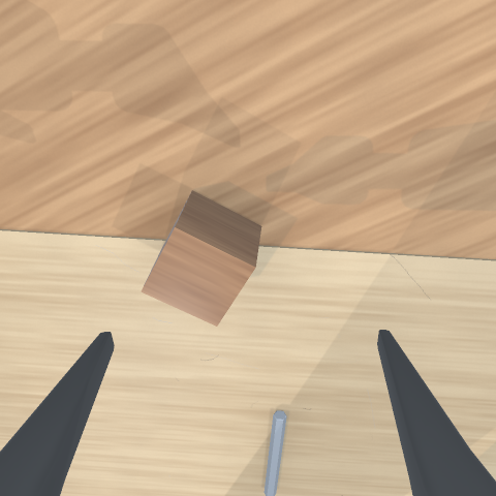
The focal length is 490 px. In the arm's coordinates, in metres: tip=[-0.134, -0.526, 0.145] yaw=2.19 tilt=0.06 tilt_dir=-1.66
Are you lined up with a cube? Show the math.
Cube: at (205, 259)
Spot straight below the gripper: (264, 204)
Error right in the image ~ -0.023 m
Error up in the image ~ -0.008 m
Image right, in the arm's axes = (cos(yaw), sin(yaw)) = (cos(2.19), sin(2.19)) = (-0.580, 0.814)
Image up, in the arm's axes = (-sin(yaw), cos(yaw)) = (-0.814, -0.580)
Move = error right * image right + error up * image up = -0.023 * (-0.580, 0.814) + (-0.008) * (-0.814, -0.580) = (0.020, -0.014) m
Target = tip + move = (-0.134, -0.526) + (0.020, -0.014) = (-0.114, -0.540) m
Length of the move = sqrt(0.020**2 + (-0.014)**2) = 0.024 m
Lined up (within 0.02 m)? 0.024 >= 0.02, so no
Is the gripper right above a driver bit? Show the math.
Driver bit: at (275, 453)
Spot straight below the gripper: (264, 204)
Error right in the image ~ 0.005 m
Error up in the image ~ -0.173 m
Image right, in the arm's axes = (cos(yaw), sin(yaw)) = (cos(2.19), sin(2.19)) = (-0.580, 0.814)
Image up, in the arm's axes = (-sin(yaw), cos(yaw)) = (-0.814, -0.580)
Move = error right * image right + error up * image up = 0.005 * (-0.580, 0.814) + (-0.173) * (-0.814, -0.580) = (0.138, 0.104) m
Target = tip + move = (-0.134, -0.526) + (0.138, 0.104) = (0.004, -0.422) m
Length of the move = sqrt(0.138**2 + 0.104**2) = 0.173 m
Lined up (within 0.02 m)? 0.173 >= 0.02, so no
